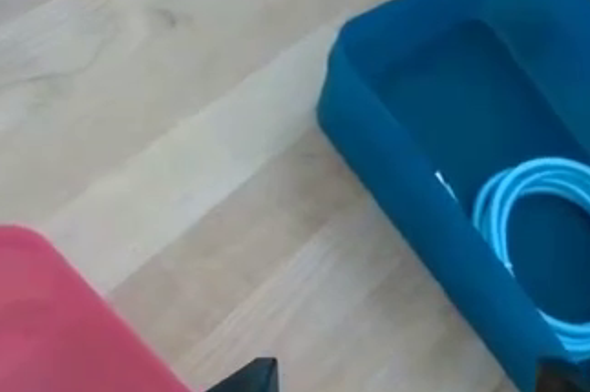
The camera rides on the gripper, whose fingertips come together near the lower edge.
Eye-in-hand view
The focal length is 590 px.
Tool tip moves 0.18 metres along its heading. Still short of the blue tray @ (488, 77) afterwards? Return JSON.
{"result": true}

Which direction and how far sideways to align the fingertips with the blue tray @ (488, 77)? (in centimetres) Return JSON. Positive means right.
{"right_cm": 8}

